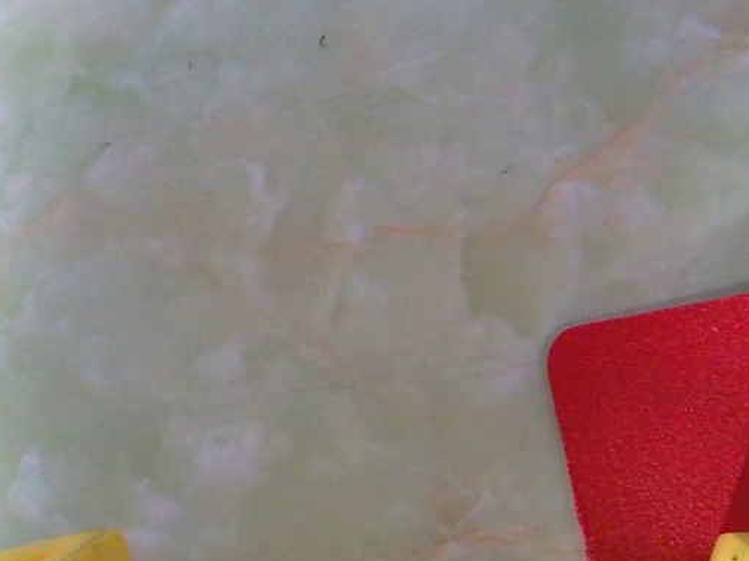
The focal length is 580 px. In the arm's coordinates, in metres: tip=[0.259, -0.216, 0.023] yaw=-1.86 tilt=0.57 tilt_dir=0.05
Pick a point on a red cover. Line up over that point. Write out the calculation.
Red cover: at (730, 414)
Going straight down, the gripper lands at: (432, 509)
Offset right in the image ≈ 0.049 m
Offset up in the image ≈ 0.020 m
Image right, in the arm's axes = (cos(yaw), sin(yaw)) = (cos(-1.86), sin(-1.86)) = (-0.285, -0.958)
Image up, in the arm's axes = (-sin(yaw), cos(yaw)) = (0.958, -0.285)
Move = offset right × image right + offset up × image up = 0.049 × (-0.285, -0.958) + 0.020 × (0.958, -0.285) = (0.005, -0.053) m
Target = tip + move = (0.259, -0.216) + (0.005, -0.053) = (0.264, -0.269) m
Distance to move = √(0.005² + (-0.053)²) = 0.053 m
Lined up to begin with (within 0.02 m)? 0.053 ≥ 0.02, so no
